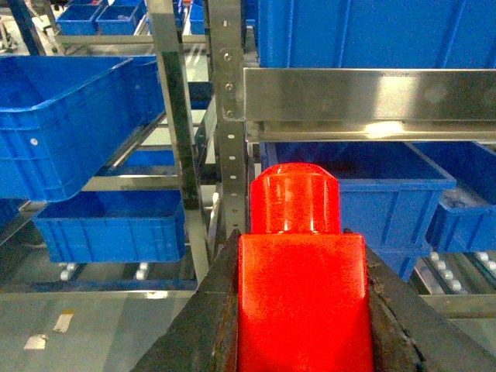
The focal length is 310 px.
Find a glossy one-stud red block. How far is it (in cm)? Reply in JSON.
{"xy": [305, 314], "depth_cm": 7.5}
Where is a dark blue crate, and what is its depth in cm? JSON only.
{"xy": [391, 186], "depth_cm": 59.2}
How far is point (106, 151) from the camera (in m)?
0.666
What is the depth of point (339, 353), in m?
0.074
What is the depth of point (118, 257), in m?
0.965
